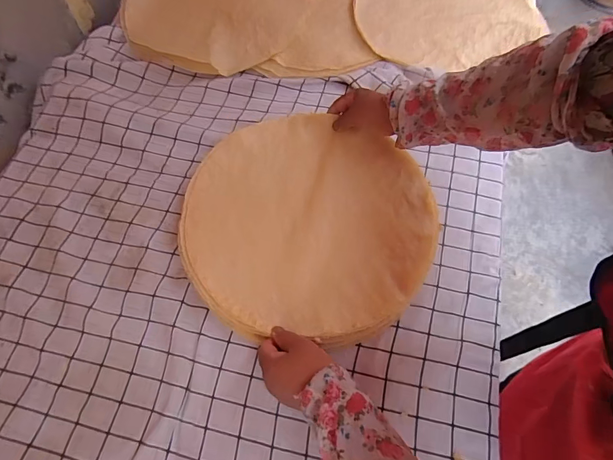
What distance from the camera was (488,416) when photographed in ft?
1.446

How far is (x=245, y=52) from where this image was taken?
709 millimetres

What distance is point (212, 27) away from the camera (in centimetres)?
75.9

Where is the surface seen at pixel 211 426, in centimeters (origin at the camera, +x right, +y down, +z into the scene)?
(-11.4, 23.7, 44.4)

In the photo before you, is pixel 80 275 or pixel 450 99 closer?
pixel 450 99

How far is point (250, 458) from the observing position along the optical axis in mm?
429

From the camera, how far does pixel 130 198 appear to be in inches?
22.99

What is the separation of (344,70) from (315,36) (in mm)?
103

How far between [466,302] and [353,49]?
20.03 inches

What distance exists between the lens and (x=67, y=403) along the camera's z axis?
0.458 meters

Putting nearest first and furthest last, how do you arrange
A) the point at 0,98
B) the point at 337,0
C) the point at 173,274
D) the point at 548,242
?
1. the point at 173,274
2. the point at 0,98
3. the point at 337,0
4. the point at 548,242

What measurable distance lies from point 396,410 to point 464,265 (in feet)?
0.726

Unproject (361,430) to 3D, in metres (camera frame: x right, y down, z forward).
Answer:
(0.050, 0.182, 0.335)

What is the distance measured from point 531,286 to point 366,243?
100.6cm

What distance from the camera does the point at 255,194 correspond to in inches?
22.30

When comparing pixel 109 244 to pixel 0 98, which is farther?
pixel 0 98

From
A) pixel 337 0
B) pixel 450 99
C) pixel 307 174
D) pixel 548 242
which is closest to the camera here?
pixel 450 99

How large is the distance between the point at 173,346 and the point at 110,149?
1.178ft

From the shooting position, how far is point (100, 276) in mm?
527

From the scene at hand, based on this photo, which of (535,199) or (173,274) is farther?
(535,199)

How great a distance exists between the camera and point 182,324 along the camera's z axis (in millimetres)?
492

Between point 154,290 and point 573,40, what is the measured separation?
1.796ft

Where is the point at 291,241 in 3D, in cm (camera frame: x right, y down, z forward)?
(-2.1, 1.6, 54.0)
